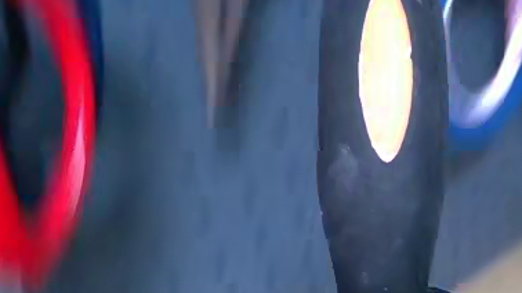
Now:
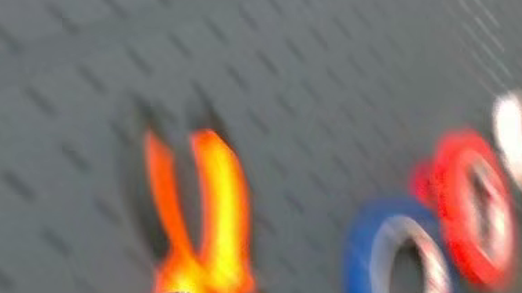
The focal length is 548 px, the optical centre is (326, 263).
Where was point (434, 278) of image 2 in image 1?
[512, 57]
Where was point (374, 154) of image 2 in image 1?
out of view
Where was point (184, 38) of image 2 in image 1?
out of view
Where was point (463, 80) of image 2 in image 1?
out of view
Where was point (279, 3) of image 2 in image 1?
out of view
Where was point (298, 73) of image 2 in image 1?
out of view
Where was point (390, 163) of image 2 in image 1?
out of view
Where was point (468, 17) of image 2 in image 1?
out of view
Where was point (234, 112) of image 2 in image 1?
out of view
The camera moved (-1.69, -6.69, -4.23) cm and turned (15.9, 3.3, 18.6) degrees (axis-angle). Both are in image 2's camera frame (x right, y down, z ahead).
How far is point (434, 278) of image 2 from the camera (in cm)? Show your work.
Match in image 1: (512, 57)
Lens distortion: small
With the camera's turn undone = (512, 57) rotated by (-15.9, -3.3, -18.6) degrees = (421, 179)
Parallax in y = 179 − 278 = -99 px
Pixels from centre = 179 − 263 = -84 px
Depth = (focal length × move down − pixels from centre × move ahead) / parallax = (548 × (-6.69) − (-84) × (-4.23)) / (-99) = (-3666.12 − 355.32) / (-99) = -4021.44 / (-99) = 40.6 cm
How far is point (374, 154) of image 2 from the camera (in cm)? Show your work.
Match in image 1: out of view, so can't triangulate
Depth by eye ≈ 37.3 cm
